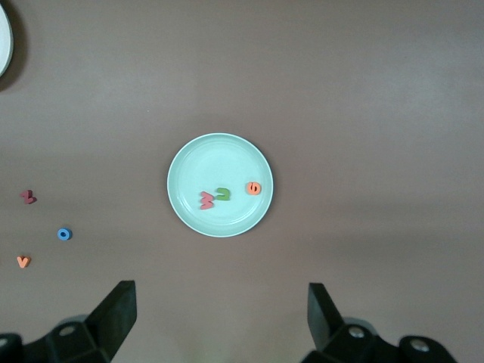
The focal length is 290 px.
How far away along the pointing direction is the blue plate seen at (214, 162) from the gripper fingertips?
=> ~40.4 centimetres
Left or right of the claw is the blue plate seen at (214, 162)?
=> left
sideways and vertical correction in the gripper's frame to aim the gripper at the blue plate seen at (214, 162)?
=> 4.2 centimetres left / 5.2 centimetres up
